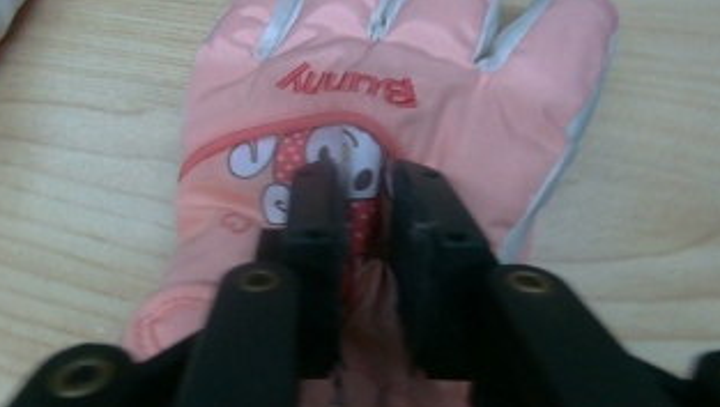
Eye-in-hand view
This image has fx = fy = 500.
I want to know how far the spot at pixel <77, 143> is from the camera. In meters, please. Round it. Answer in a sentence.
The z-distance from the camera to the spot at pixel <77, 143> is 0.15 m.
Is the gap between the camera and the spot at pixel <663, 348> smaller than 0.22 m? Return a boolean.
true
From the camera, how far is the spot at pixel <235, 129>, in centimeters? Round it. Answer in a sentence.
Seen from the camera, the spot at pixel <235, 129> lies at a depth of 12 cm.
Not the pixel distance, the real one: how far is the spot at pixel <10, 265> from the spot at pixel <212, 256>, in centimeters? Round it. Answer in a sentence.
From the spot at pixel <10, 265> to the spot at pixel <212, 256> it is 8 cm.
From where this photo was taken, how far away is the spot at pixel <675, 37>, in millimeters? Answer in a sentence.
The depth of the spot at pixel <675, 37> is 184 mm.
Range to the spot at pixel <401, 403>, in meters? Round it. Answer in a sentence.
The depth of the spot at pixel <401, 403> is 0.10 m.
